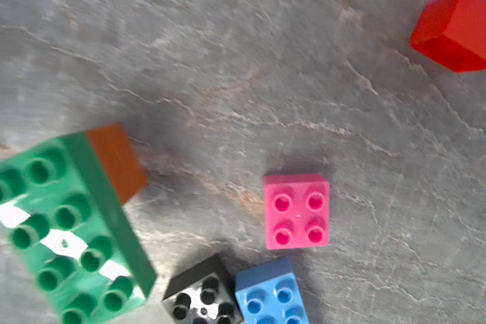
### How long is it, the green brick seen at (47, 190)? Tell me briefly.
Best guess, 0.060 m.

